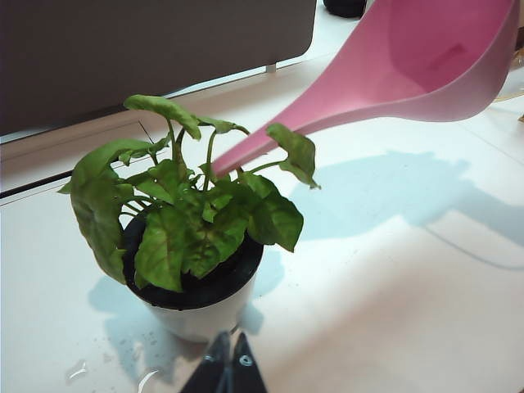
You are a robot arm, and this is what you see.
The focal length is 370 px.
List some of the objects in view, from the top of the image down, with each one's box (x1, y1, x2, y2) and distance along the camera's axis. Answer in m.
- dark gray panel: [0, 0, 316, 135]; 0.587 m
- green potted plant: [60, 95, 318, 341]; 0.260 m
- black round object: [123, 218, 264, 309]; 0.322 m

